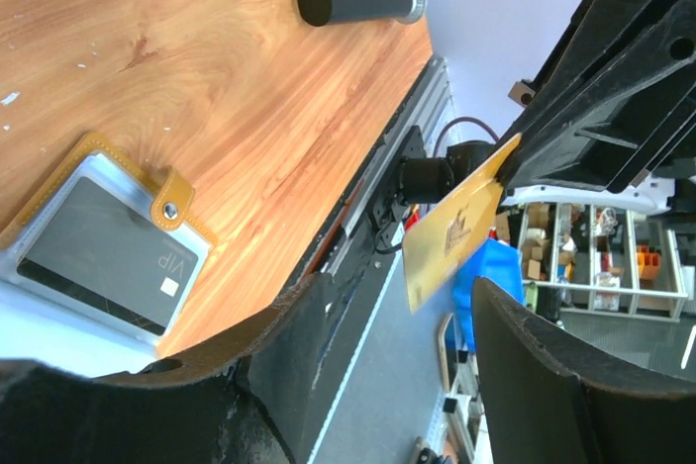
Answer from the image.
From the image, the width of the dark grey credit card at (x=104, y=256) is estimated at 5.2cm.
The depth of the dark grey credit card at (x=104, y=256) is 21.8cm.
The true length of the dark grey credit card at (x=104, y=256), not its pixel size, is 8.2cm.
